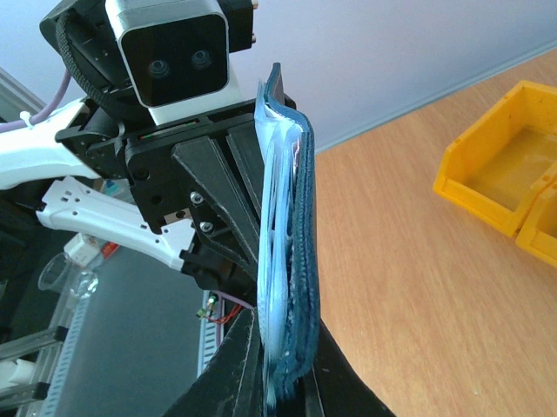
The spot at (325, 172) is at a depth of 65 cm.
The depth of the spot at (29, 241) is 324 cm.
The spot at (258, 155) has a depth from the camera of 16 cm.
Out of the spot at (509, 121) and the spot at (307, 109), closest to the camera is the spot at (509, 121).
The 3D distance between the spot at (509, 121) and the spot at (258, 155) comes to 46 cm.
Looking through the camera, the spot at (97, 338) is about 70 cm away.
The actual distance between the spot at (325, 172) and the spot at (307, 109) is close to 14 cm.
